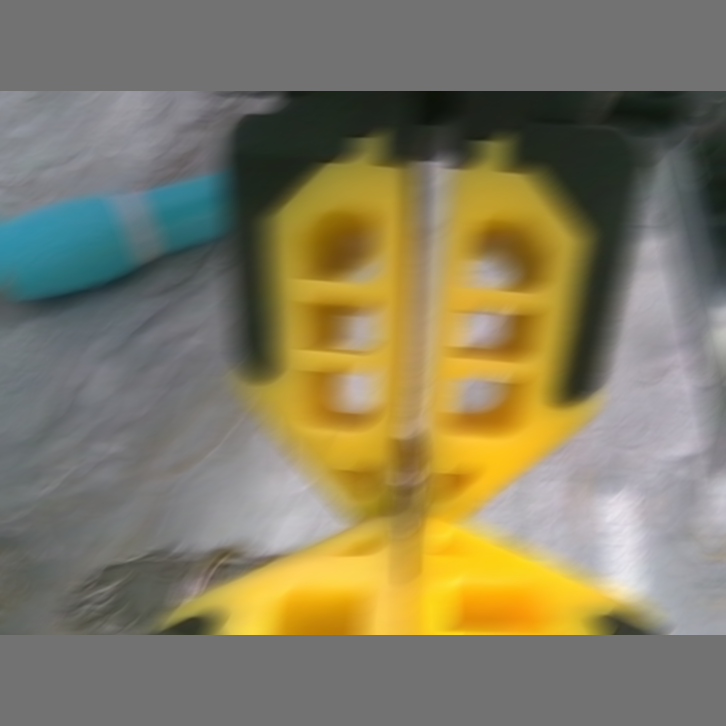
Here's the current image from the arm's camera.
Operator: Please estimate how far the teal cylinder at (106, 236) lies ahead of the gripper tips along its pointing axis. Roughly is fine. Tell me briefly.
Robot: Close to 216 millimeters.
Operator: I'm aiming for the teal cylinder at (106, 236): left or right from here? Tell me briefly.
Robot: For the teal cylinder at (106, 236), it's left.
